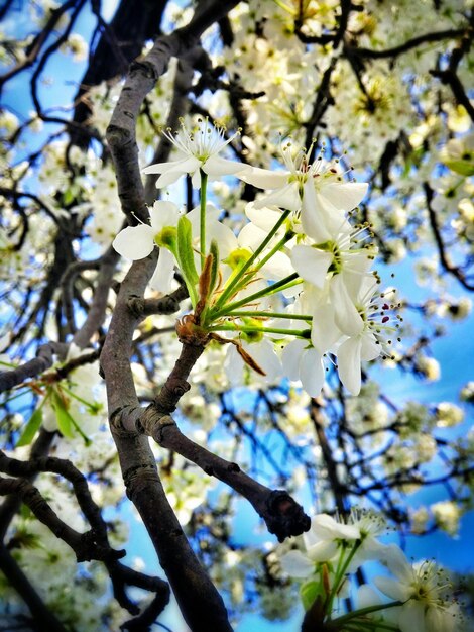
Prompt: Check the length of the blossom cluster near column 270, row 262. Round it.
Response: 7 centimeters

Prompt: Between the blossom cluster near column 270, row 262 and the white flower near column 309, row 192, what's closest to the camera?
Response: The white flower

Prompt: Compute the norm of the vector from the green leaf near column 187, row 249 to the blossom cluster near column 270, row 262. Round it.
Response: 2 centimeters

